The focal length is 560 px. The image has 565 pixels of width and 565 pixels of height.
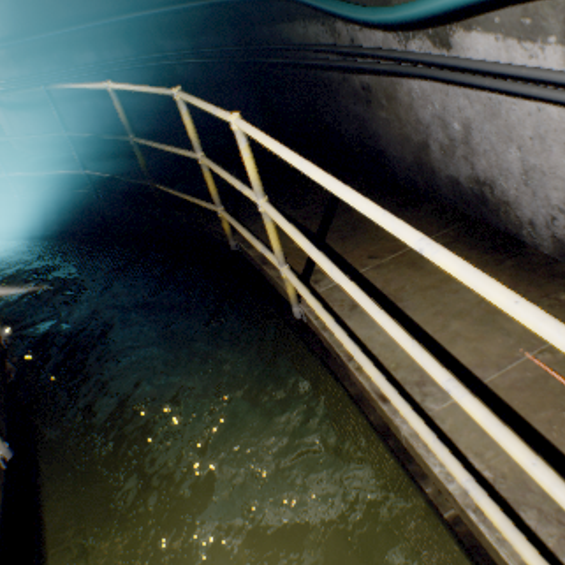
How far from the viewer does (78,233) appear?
7.56m

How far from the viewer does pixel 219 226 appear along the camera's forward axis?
4.85m

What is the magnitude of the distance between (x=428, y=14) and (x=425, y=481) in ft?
8.43

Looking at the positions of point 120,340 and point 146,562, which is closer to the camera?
point 146,562

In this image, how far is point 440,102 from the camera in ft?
11.6

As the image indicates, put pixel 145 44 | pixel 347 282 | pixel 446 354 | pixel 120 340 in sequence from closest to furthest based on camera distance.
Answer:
pixel 347 282
pixel 446 354
pixel 120 340
pixel 145 44

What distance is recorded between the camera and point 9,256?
8.07m

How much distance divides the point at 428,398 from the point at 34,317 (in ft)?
17.1

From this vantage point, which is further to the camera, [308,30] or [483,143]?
[308,30]

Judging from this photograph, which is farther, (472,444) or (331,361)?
(331,361)

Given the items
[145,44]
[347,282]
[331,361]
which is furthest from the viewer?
[145,44]

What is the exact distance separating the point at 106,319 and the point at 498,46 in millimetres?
4726

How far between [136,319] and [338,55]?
3.30m

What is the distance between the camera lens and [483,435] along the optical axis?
7.85 feet

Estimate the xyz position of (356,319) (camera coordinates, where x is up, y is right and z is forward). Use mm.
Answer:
(-199, 440, 3275)

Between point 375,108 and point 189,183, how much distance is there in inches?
93.1

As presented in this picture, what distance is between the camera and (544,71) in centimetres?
246

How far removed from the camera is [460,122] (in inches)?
136

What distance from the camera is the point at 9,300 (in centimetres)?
715

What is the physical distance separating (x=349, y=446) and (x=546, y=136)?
7.26 ft

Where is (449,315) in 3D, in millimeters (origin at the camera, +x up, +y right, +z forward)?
(-172, 928, 3059)

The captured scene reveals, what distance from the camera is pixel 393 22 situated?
3303mm

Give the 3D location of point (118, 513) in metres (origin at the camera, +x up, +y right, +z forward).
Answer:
(-1.47, -1.04, 3.99)
